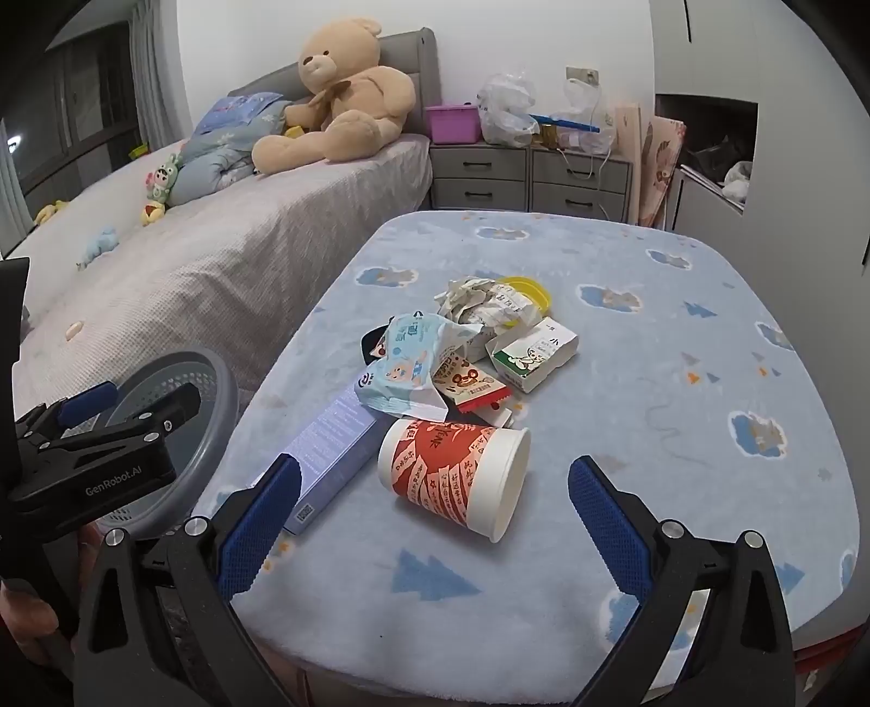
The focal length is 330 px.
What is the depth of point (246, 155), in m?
1.18
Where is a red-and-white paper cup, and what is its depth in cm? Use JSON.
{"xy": [463, 472], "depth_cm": 16.9}
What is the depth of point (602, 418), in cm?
25.2
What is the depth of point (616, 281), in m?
0.40
